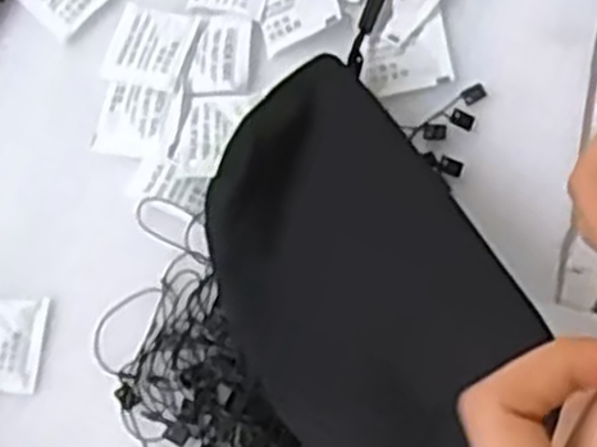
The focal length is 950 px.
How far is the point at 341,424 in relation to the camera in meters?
0.333

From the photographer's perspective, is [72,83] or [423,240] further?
[72,83]

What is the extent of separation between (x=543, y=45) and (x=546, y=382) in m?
0.224

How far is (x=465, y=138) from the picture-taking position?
409 millimetres

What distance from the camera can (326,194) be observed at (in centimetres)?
37.0

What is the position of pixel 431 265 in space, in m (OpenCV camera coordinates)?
(0.050, 0.016, 0.356)

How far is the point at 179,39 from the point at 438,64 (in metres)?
0.121

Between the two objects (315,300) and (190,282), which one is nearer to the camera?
(315,300)

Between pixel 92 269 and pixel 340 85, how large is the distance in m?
0.138

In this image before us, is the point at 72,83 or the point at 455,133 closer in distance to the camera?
the point at 455,133

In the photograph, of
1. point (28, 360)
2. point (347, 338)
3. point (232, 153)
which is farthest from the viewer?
point (28, 360)

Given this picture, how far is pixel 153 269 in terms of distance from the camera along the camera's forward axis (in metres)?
0.425

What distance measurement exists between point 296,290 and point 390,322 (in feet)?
0.123

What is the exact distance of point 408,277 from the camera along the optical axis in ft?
1.165

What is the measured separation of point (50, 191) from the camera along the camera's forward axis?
1.457 feet

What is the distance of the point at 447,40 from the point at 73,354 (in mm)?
215

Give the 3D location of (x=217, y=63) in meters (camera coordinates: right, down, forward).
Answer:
(-0.038, -0.074, 0.438)

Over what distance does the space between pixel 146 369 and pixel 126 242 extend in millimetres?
57

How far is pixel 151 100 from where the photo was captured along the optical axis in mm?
437

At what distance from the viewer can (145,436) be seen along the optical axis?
0.408 m

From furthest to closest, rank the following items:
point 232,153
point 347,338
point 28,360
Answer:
point 28,360 > point 232,153 > point 347,338

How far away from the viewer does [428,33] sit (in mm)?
421

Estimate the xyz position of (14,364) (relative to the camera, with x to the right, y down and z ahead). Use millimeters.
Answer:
(-122, 60, 428)
